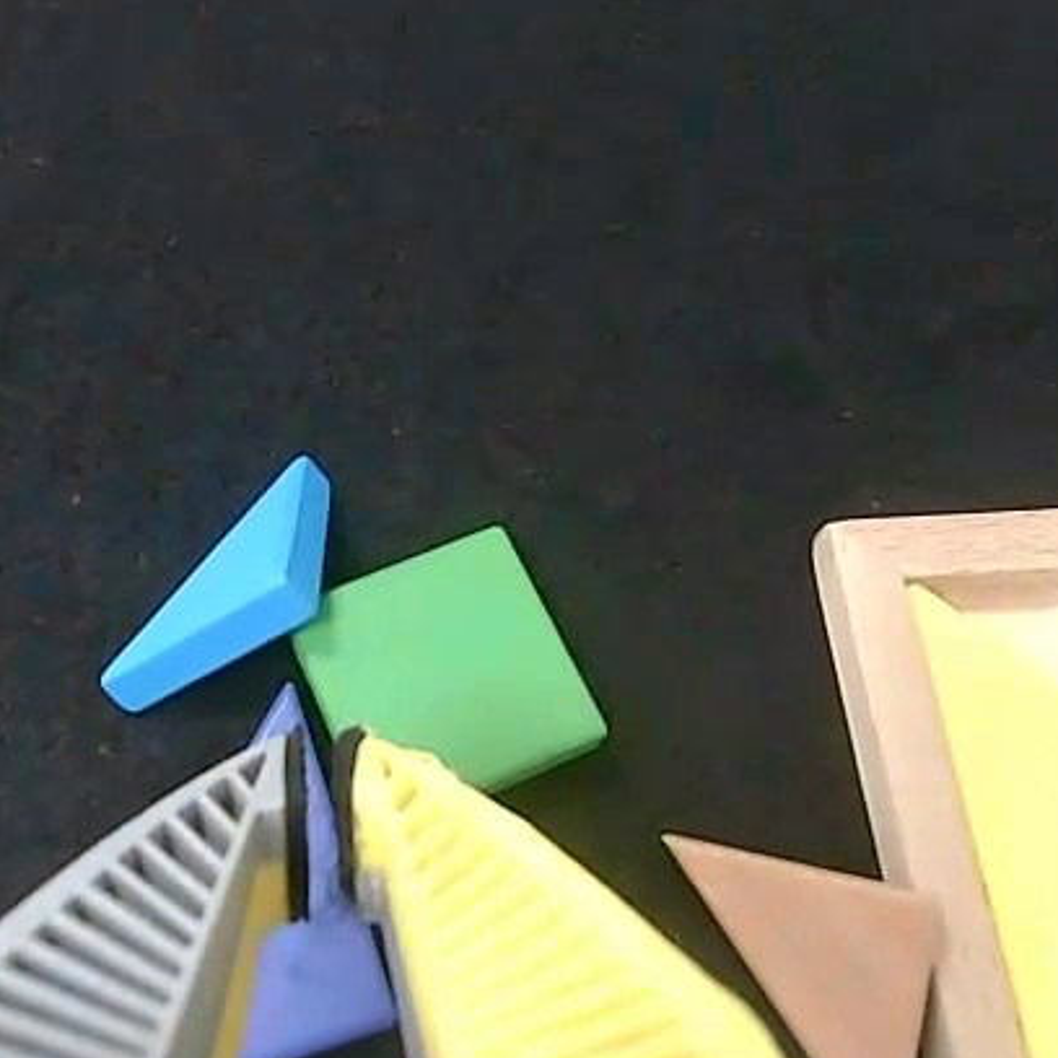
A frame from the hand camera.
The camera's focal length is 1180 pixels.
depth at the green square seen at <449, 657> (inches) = 6.6
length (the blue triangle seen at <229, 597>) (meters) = 0.039
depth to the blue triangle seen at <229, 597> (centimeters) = 16.4
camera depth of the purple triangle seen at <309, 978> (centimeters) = 14.9
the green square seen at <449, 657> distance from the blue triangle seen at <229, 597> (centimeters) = 3.2
